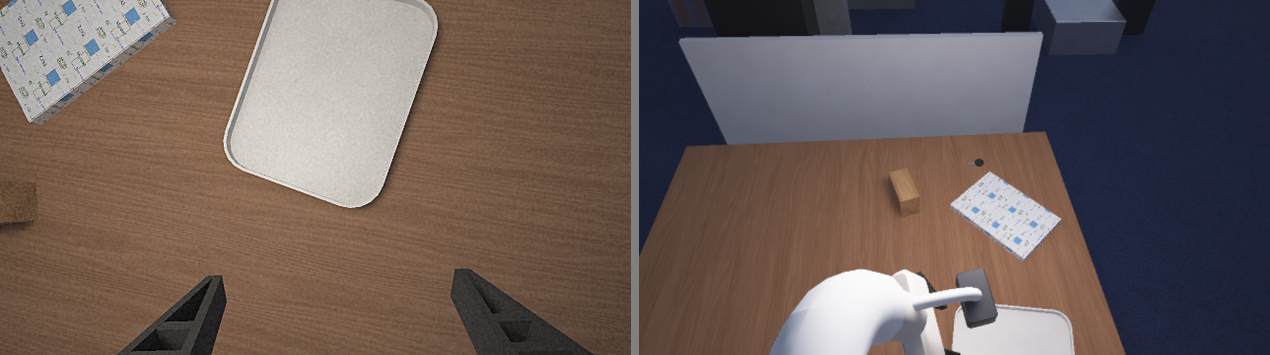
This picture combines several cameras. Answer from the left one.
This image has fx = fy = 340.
### Give the depth of the book at pixel [71, 47] relative to the camera. Reply in plain English.
The book at pixel [71, 47] has a depth from the camera of 41.2 centimetres.

### Say the depth of the tray at pixel [330, 94]. Reply in plain English.
The picture puts the tray at pixel [330, 94] at a depth of 37.2 centimetres.

### Of pixel [487, 91] and pixel [107, 177], which one is farther from the camera? Reply in plain English.
Checking pixel [107, 177] against pixel [487, 91], the farther from the camera turns out to be pixel [107, 177].

### Pixel [231, 285] — depth? Reply in plain English.
The estimated depth of pixel [231, 285] from the camera is 38.1 centimetres.

### Estimate the camera's range to pixel [492, 257]. Reply in plain English.
Pixel [492, 257] is at a depth of 34.0 centimetres.

